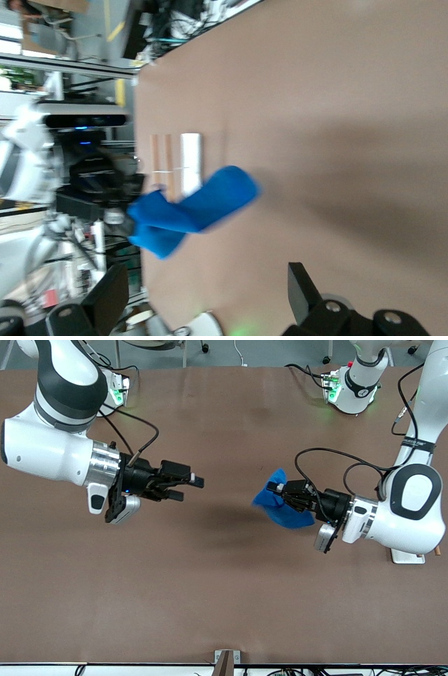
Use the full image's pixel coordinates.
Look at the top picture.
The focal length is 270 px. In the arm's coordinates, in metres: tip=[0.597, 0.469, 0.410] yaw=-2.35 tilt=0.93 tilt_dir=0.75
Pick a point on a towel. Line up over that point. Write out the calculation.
Towel: at (200, 206)
Where the gripper would land: (429, 193)
Gap right in the picture ≈ -0.240 m
Gap up in the picture ≈ -0.025 m
Picture right, in the arm's axes = (cos(yaw), sin(yaw)) = (cos(-2.35), sin(-2.35)) = (-0.703, -0.711)
Picture up, in the arm's axes = (-sin(yaw), cos(yaw)) = (0.711, -0.703)
Move = gap right * picture right + gap up * picture up = -0.240 * (-0.703, -0.711) + (-0.025) * (0.711, -0.703) = (0.151, 0.188) m
Target = tip + move = (0.597, 0.469) + (0.151, 0.188) = (0.748, 0.657) m
Length of the move = sqrt(0.151^2 + 0.188^2) = 0.241 m
Lined up already (within 0.02 m)? 0.241 >= 0.02, so no
